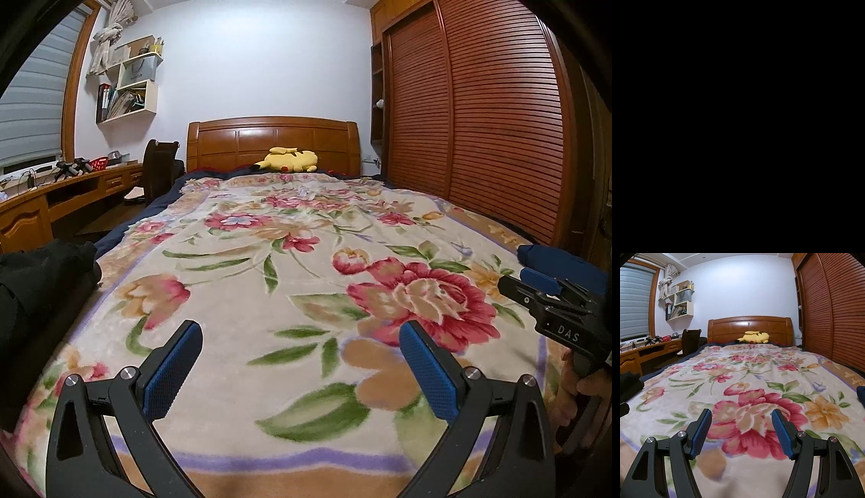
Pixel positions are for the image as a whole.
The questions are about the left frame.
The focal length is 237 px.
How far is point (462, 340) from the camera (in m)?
0.223
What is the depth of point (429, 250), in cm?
46.6
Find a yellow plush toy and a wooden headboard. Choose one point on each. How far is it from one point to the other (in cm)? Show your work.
Yellow plush toy: pixel (291, 160), depth ~ 143.4 cm
Wooden headboard: pixel (274, 143), depth ~ 152.3 cm
Gap in the image plane ~ 22.0 cm
Depth gap = 152.3 - 143.4 = 8.9 cm
Total distance = sqrt(gap in the image plane**2 + depth gap**2) = sqrt(22.0**2 + 8.9**2) = 23.7 cm
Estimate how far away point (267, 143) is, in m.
1.514
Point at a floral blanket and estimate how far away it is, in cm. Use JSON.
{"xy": [297, 267], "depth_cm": 39.3}
